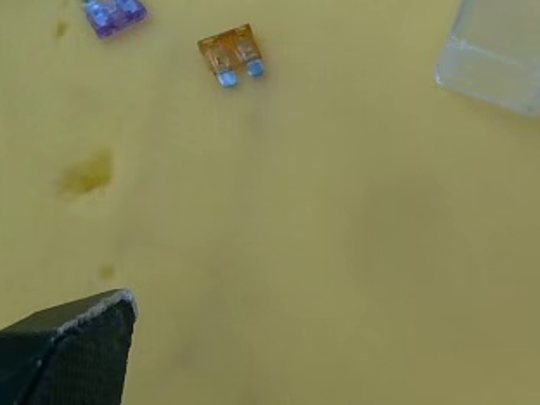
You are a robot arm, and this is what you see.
Need depth of the spot at pixel x=14, y=378 from the camera. (Unit: centimeters) Answer in a sentence.

The spot at pixel x=14, y=378 lies at roughly 6.9 cm from the camera.

Ranking the spot at pixel x=239, y=9 and the spot at pixel x=120, y=272 by distance from the camera, which comes out farther? Answer in a sentence.

Looking at the spot at pixel x=239, y=9 and the spot at pixel x=120, y=272, the one further back is the spot at pixel x=239, y=9.

Distance of the spot at pixel x=85, y=305 from camera < 20 cm? True or false?

True

I wonder if the spot at pixel x=35, y=227 is further away from the camera than the spot at pixel x=9, y=374. True or false?

True

How much distance separates the camera from the spot at pixel x=168, y=116 in centimeters? Answer in a sentence.

The spot at pixel x=168, y=116 has a depth from the camera of 22.9 cm.

What is the distance between the spot at pixel x=85, y=305 and the spot at pixel x=14, y=378, measured point to point in centimeters? Reply in plain English.

Straight-line distance, the spot at pixel x=85, y=305 to the spot at pixel x=14, y=378: 2.6 cm.

